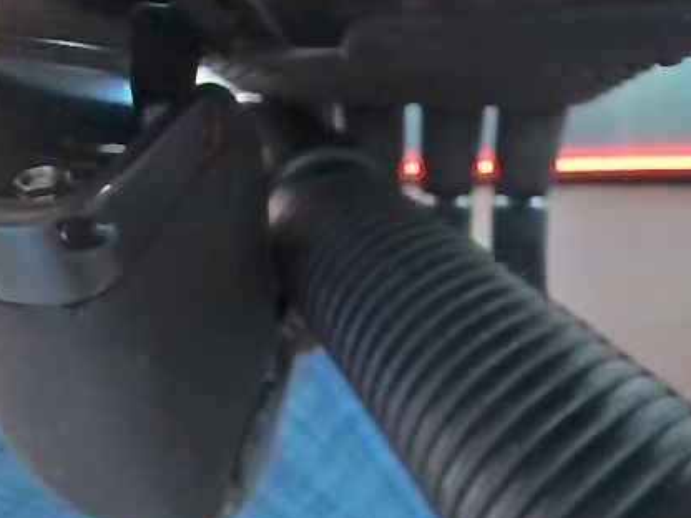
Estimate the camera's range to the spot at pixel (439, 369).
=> Roughly 6.1 centimeters.
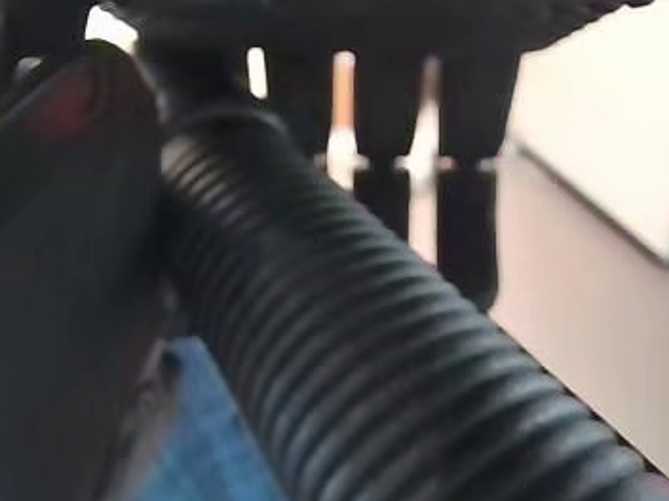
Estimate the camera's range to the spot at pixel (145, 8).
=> Roughly 6.7 centimeters.
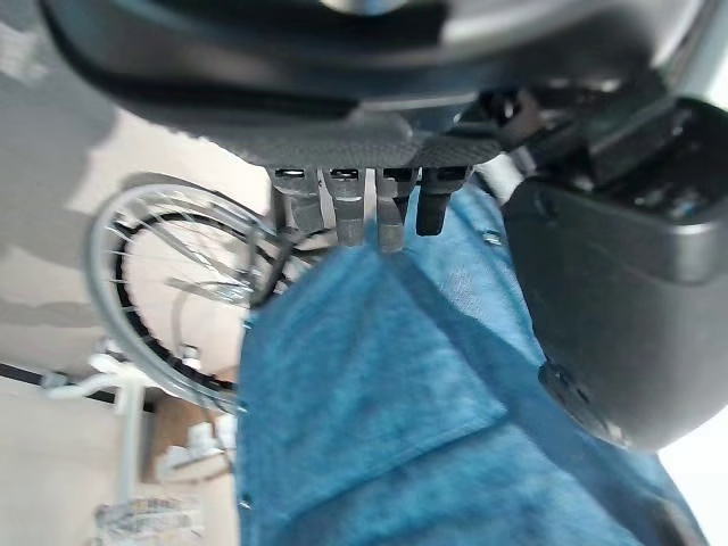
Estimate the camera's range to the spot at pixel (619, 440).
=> Roughly 10.9 centimeters.
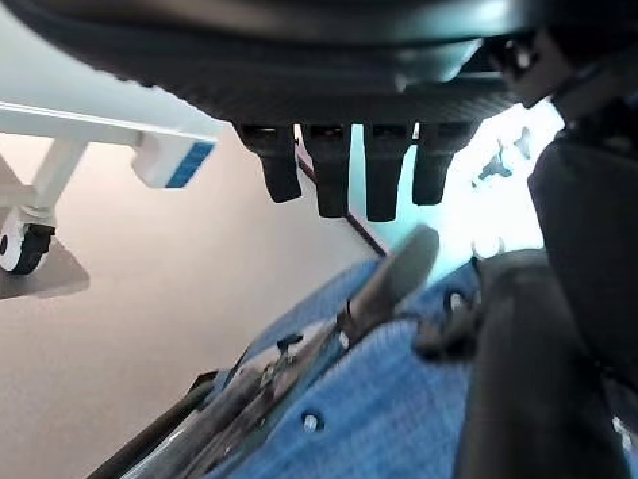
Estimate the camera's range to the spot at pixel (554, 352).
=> Roughly 6.9 centimeters.
